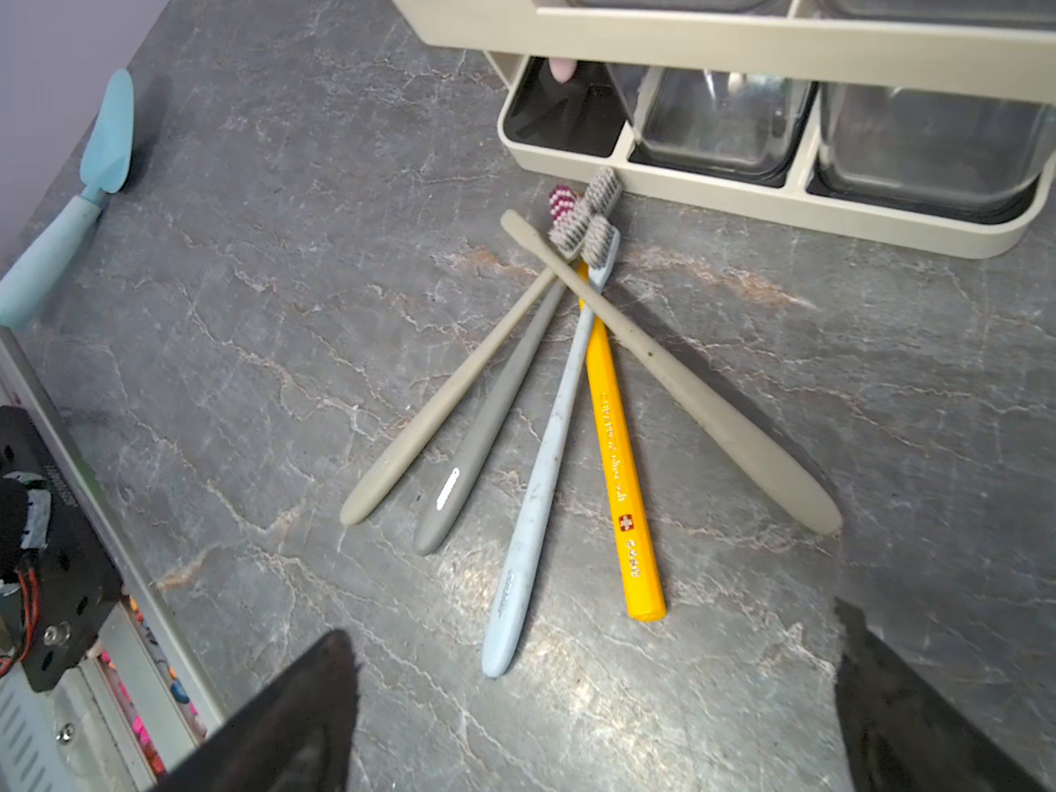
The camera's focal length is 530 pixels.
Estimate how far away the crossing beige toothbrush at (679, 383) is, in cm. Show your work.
Physical size ~ 18.0 cm
Edges: (502, 218), (838, 530)
Size in the image = sqrt((838 - 502)**2 + (530 - 218)**2) = 459 px
Depth = focal length * physical size / size in the image = 530 * 18.0 / 459 = 20.8 cm
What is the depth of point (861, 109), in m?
0.18
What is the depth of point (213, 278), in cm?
34.5
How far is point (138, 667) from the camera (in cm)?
29.0
